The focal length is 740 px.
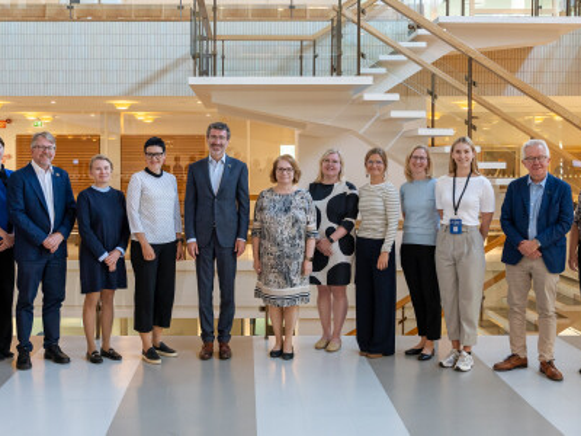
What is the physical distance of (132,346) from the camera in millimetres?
5398

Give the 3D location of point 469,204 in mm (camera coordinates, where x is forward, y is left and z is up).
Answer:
(4681, -1129, 87)

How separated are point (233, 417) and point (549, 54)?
1017 cm

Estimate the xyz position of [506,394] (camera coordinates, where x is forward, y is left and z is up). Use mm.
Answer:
(4336, -1256, -1028)

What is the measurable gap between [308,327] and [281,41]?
3425 mm

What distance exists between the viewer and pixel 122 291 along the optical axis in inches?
328

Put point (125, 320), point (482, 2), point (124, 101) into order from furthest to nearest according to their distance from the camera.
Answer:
point (124, 101), point (482, 2), point (125, 320)

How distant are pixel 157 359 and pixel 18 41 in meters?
8.06

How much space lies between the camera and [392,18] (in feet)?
27.5

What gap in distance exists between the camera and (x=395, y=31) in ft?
27.5

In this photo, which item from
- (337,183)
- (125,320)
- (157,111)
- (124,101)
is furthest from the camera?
(157,111)

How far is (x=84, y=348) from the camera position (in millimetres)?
5400

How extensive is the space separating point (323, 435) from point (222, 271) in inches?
65.3

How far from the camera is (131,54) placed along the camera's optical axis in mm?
11450

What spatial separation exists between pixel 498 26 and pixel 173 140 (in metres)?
7.18

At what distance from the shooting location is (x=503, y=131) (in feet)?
24.5

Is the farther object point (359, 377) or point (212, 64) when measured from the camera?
point (212, 64)

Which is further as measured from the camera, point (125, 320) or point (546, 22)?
point (546, 22)

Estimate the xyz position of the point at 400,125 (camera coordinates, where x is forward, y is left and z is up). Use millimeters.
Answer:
(8257, -1219, 1026)

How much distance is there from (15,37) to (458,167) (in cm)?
875

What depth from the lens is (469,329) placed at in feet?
15.7

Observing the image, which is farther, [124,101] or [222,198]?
[124,101]

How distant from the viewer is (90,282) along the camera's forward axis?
15.9 ft
